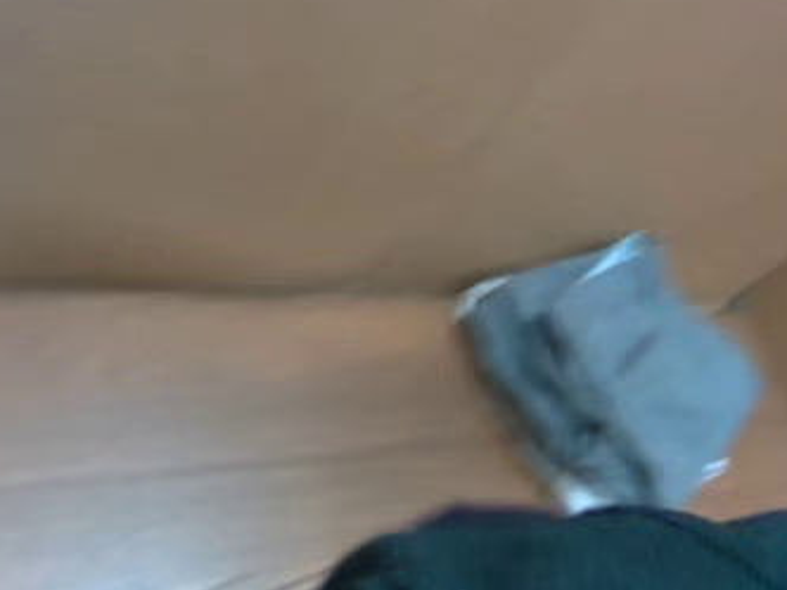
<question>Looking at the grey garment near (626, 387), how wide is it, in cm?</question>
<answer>Approximately 28.2cm.</answer>
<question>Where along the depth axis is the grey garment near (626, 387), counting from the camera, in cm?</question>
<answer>78.9cm or so.</answer>
